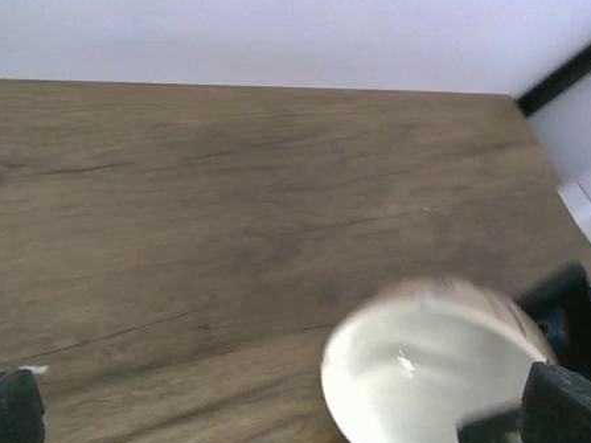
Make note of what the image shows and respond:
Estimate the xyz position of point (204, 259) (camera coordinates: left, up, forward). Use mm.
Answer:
(76, -32, 427)

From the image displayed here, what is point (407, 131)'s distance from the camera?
0.644m

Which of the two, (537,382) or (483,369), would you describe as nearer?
(537,382)

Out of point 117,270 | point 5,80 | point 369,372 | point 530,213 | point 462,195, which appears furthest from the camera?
point 530,213

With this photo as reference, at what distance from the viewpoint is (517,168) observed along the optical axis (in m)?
0.726

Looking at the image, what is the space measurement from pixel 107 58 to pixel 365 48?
0.896 ft

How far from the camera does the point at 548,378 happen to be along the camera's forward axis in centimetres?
8.8

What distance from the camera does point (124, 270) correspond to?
15.37 inches

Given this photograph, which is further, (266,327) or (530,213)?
(530,213)

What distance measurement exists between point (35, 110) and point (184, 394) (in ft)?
0.842

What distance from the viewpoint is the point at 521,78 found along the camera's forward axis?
0.782 m

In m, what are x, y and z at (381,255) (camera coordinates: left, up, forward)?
(-0.086, -0.034, 0.526)

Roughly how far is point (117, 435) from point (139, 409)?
0.86 inches

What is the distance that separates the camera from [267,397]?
401 millimetres

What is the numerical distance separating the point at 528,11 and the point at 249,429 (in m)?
0.556

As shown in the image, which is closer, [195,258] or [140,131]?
[195,258]

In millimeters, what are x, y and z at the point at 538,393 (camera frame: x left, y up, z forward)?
(-42, -30, 90)

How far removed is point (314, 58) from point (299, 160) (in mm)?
112

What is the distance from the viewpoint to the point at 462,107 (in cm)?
72.9

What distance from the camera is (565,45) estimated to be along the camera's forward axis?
2.402 ft

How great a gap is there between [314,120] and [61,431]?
38.5 centimetres

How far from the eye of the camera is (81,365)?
34.6 centimetres

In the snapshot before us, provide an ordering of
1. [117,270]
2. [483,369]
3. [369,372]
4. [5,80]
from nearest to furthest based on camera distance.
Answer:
[483,369], [369,372], [117,270], [5,80]
